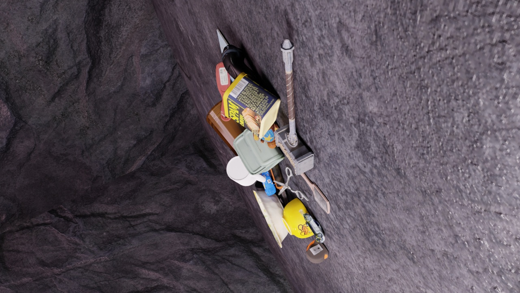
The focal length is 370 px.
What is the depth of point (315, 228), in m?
0.98
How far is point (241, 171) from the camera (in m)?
1.07
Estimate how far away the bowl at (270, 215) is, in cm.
118.9
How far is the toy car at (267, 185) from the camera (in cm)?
112.3
